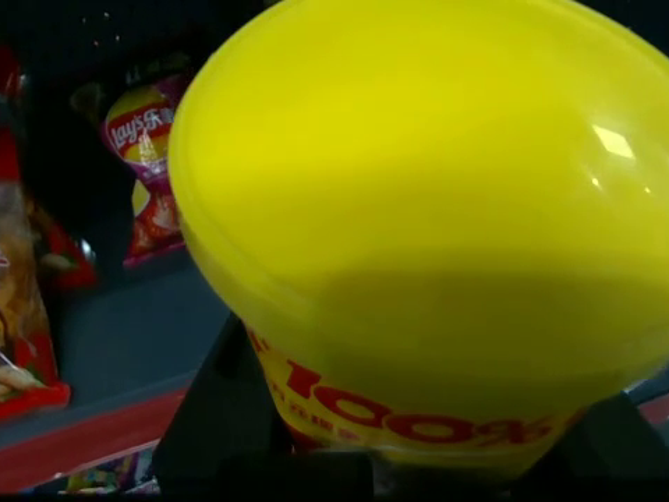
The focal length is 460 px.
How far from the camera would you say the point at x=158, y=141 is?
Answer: 453 millimetres
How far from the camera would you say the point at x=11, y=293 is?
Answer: 405 millimetres
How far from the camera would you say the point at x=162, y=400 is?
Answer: 366 millimetres
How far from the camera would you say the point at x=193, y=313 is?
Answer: 432 millimetres
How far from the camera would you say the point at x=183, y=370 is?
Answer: 380 millimetres
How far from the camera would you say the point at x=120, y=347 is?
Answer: 414 millimetres
